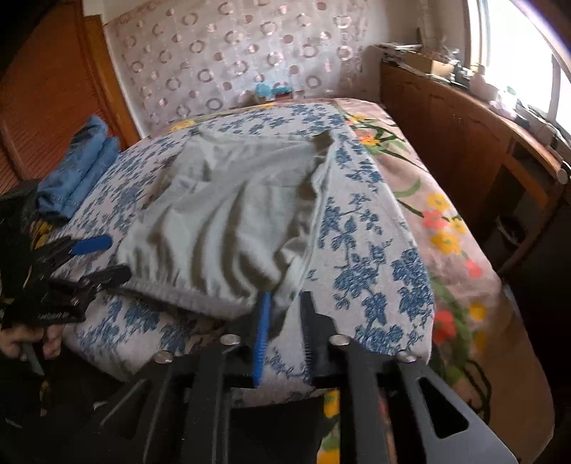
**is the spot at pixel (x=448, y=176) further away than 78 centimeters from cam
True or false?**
True.

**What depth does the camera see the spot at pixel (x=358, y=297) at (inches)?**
Approx. 6.3 inches.

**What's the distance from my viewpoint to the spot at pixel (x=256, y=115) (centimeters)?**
Approx. 40.9 centimeters.

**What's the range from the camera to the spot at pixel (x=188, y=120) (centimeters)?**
Approx. 122.2 centimeters.

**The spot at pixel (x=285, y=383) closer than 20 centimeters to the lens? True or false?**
True.

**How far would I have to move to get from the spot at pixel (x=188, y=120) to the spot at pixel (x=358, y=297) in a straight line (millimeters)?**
Approx. 1522 millimeters.

